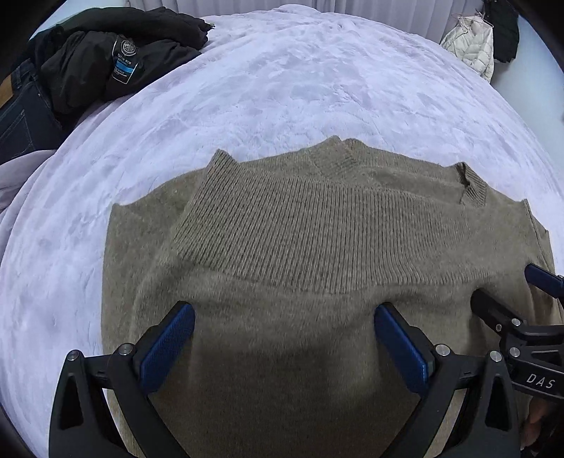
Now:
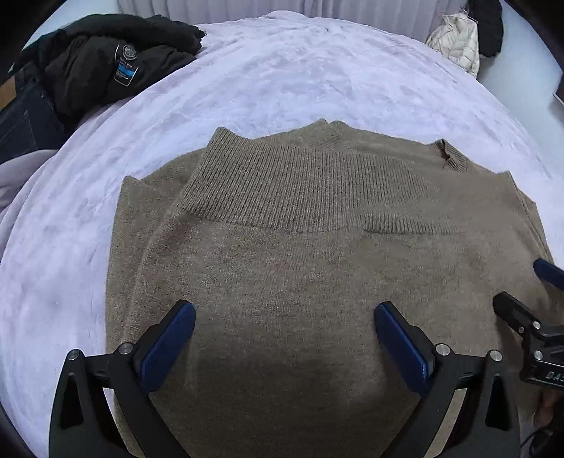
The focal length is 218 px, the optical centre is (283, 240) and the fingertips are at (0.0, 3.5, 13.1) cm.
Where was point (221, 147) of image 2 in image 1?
[220, 178]
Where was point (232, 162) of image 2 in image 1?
[231, 198]
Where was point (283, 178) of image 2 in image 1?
[290, 222]
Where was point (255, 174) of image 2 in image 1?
[257, 214]
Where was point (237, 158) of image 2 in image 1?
[237, 193]
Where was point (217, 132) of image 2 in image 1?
[217, 157]
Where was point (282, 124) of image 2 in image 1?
[291, 139]
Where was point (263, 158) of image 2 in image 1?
[267, 194]
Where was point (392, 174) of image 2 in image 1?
[410, 218]
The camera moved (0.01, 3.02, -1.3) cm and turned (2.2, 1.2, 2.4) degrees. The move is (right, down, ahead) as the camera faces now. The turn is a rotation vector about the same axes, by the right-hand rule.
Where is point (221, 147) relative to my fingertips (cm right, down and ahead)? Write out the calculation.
Same point in image 1: (220, 178)
Lens distortion: too large to triangulate
Depth by eye ≈ 13.9 cm
Right of the camera ≈ -4.4 cm
Down from the camera ≈ -6.6 cm
From the fingertips = (right, down, depth) − fingertips = (-4.4, -6.6, 13.9) − (0.0, 3.5, 13.1) = (-4.4, -10.1, 0.8) cm
Between the fingers? no
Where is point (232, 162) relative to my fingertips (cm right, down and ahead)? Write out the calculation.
Same point in image 1: (231, 198)
Lens distortion: too large to triangulate
Depth by eye ≈ 13.6 cm
Right of the camera ≈ -3.4 cm
Down from the camera ≈ -5.2 cm
From the fingertips = (right, down, depth) − fingertips = (-3.4, -5.2, 13.6) − (0.0, 3.5, 13.1) = (-3.4, -8.7, 0.5) cm
Between the fingers? no
